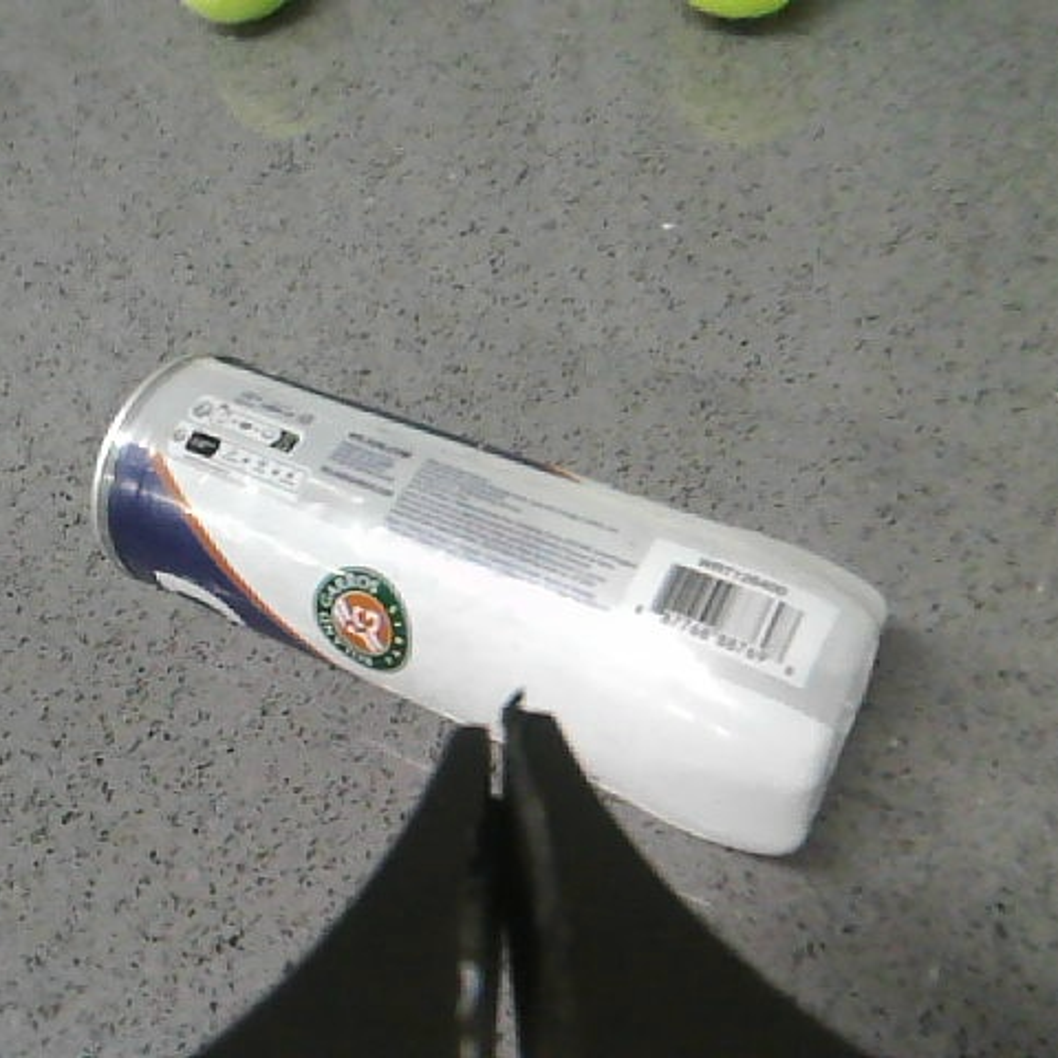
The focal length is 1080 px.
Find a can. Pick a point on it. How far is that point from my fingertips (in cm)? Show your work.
Where the fingertips would meet: at (512, 801), depth ~ 11.7 cm
Can: at (463, 574), depth ~ 26.2 cm
Ahead = object depth - fingertip depth = 26.2 - 11.7 = 14.5 cm
Right of the fingertips ~ -0.8 cm
Down from the fingertips ~ -1.5 cm
Distance = sqrt(ahead**2 + right**2 + down**2) = sqrt(14.5**2 + (-0.8)**2 + (-1.5)**2) = 14.6 cm
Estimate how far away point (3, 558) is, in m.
0.382
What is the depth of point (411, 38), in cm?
50.2
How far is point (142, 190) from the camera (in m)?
0.477
